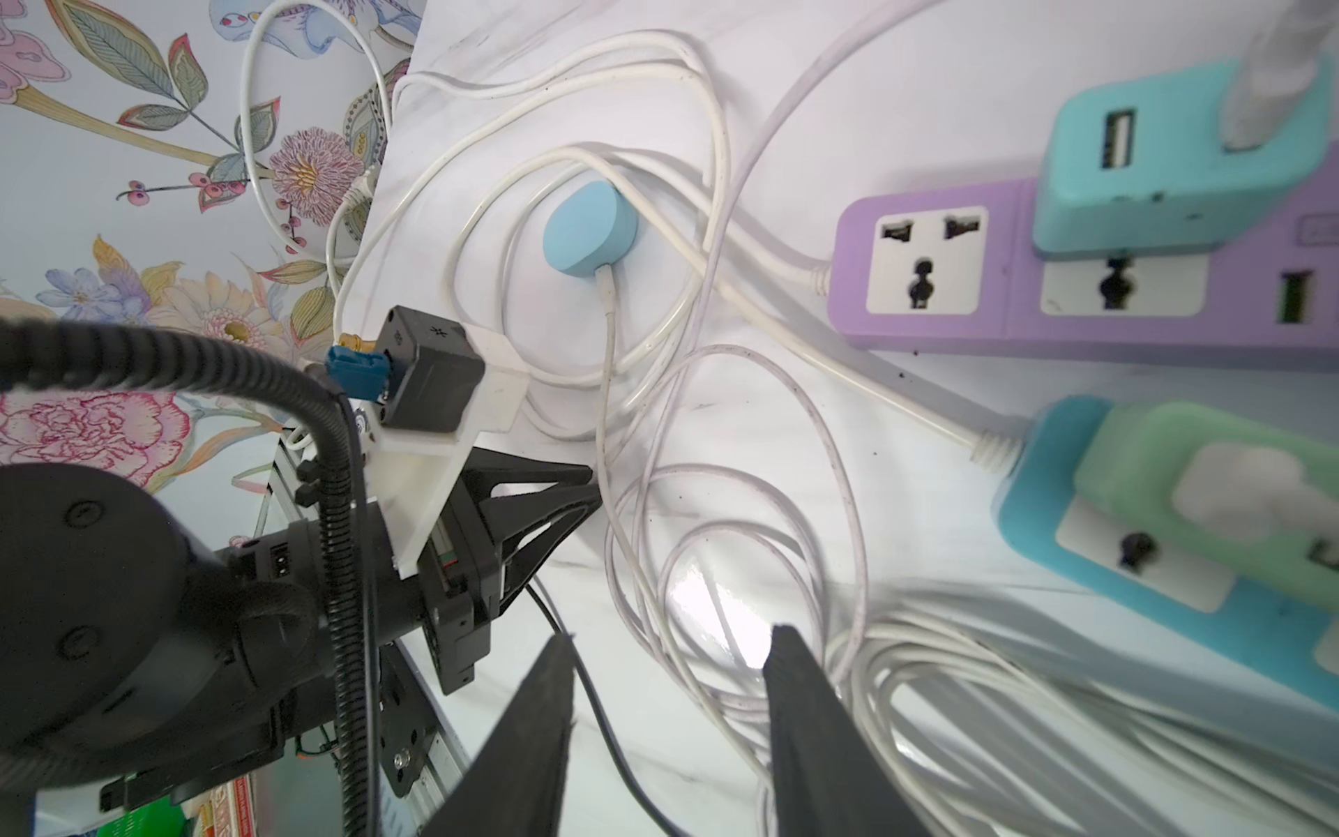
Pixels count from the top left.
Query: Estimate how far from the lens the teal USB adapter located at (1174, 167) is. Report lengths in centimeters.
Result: 9.7
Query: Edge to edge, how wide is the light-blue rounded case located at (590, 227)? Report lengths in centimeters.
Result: 5.7
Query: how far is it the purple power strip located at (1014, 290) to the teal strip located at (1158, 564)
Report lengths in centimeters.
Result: 7.9
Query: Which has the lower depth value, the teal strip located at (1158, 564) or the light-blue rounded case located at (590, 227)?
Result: teal strip
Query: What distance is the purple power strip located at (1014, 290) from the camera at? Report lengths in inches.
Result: 5.7
